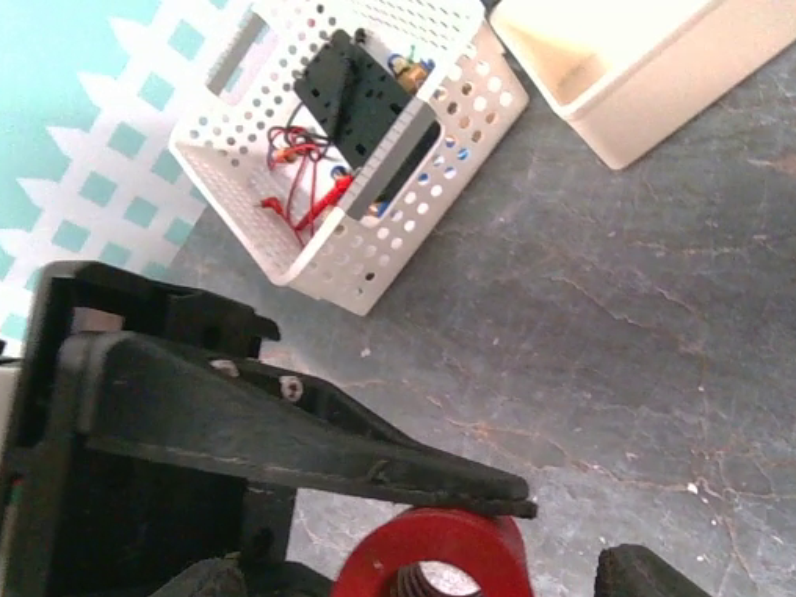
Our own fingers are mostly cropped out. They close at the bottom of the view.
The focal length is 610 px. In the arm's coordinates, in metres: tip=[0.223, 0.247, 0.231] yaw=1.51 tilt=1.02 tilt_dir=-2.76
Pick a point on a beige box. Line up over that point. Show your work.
Beige box: at (627, 69)
Spot straight below the gripper: (404, 583)
Error right in the image ≈ 0.025 m
Error up in the image ≈ 0.238 m
Image right, in the arm's axes = (cos(yaw), sin(yaw)) = (cos(1.51), sin(1.51)) = (0.061, 0.998)
Image up, in the arm's axes = (-sin(yaw), cos(yaw)) = (-0.998, 0.061)
Move = error right × image right + error up × image up = 0.025 × (0.061, 0.998) + 0.238 × (-0.998, 0.061) = (-0.236, 0.039) m
New position = tip + move = (0.223, 0.247) + (-0.236, 0.039) = (-0.013, 0.286) m
Length of the move = √((-0.236)² + 0.039²) = 0.239 m
Lined up before the move (within 0.02 m)? 0.239 ≥ 0.02, so no
